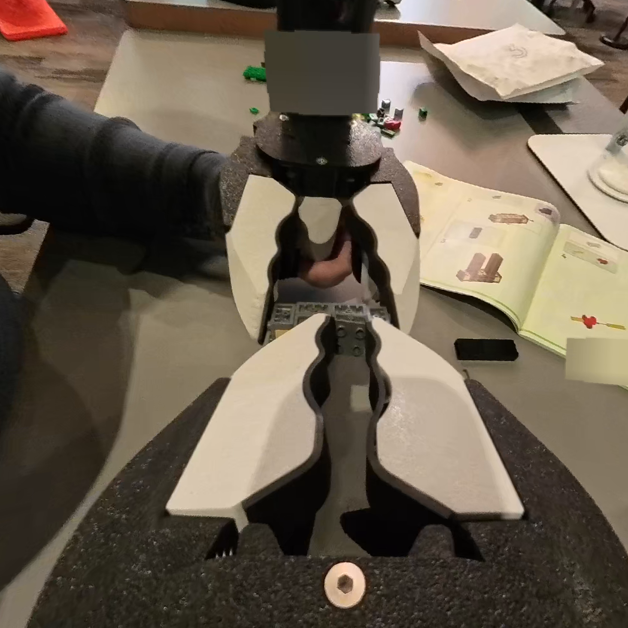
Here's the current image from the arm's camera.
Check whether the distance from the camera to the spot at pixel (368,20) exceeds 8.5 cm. Yes.
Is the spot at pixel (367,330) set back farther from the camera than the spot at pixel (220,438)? Yes.
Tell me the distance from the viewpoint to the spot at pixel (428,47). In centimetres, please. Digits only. 54.5
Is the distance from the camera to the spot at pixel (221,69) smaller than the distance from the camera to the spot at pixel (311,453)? No.
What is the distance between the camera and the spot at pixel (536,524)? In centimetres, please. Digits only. 5.4
